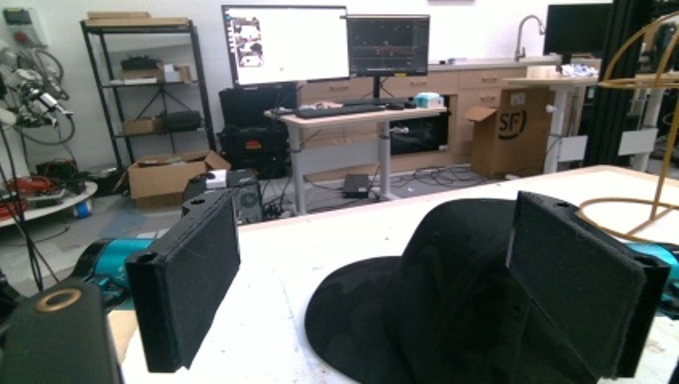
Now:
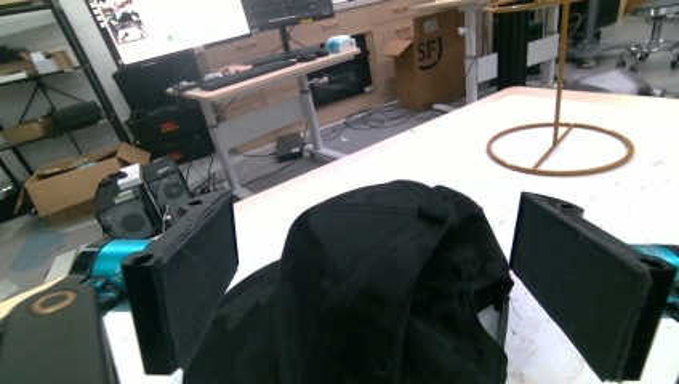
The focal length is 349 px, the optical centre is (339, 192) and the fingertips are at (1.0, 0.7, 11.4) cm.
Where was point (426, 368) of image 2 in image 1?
[535, 341]
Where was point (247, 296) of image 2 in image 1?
[357, 274]
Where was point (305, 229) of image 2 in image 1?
[447, 213]
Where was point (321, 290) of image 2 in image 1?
[462, 257]
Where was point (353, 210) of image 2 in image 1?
[487, 206]
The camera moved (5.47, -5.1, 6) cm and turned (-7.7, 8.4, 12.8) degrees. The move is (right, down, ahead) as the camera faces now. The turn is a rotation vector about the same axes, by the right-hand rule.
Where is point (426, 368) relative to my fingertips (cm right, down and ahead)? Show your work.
Match in image 1: (535, 341)
Lens distortion: small
Corrected for the turn = (535, 341) rotated by (7.7, -8.4, -12.8) degrees = (487, 244)
Disparity in y = 244 - 368 = -124 px
Pixels from centre = 244 - 192 = 52 px
Depth = (focal length * move down - pixels from centre * move ahead) / disparity = (349 * (-5.1) - 52 * 6) / (-124) = (-1779.9 - 312) / (-124) = -2091.9 / (-124) = 16.9 cm
Right of the camera = (x - centre x) * depth / focal length = (426 - 339) * 16.9 / 349 = 4.2 cm
Down from the camera = (y - centre y) * depth / focal length = (368 - 192) * 16.9 / 349 = 8.5 cm
From the fingertips = (right, down, depth) - fingertips = (4.2, 8.5, 16.9) - (1.0, 0.7, 11.4) = (3.2, 7.8, 5.5) cm
If I closed now, would that point be between the fingertips? no
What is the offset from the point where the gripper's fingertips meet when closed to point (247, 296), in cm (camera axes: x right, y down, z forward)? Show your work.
Match in image 1: (357, 274)
Lens distortion: small
Corrected for the turn = (357, 274) rotated by (7.7, -8.4, -12.8) degrees = (318, 226)
Disparity in x = 318 - 247 = 71 px
Pixels from centre = 318 - 339 = -21 px
Depth = (focal length * move right - pixels from centre * move ahead) / disparity = (349 * 5.47 - (-21) * 6) / 71 = (1909.03 - (-126)) / 71 = 2035.03 / 71 = 28.7 cm
Right of the camera: about -7.6 cm
Down from the camera: about 8.7 cm
From the fingertips = (right, down, depth) - fingertips = (-7.6, 8.7, 28.7) - (1.0, 0.7, 11.4) = (-8.6, 8.0, 17.3) cm
If I closed now, would that point be between the fingertips? no
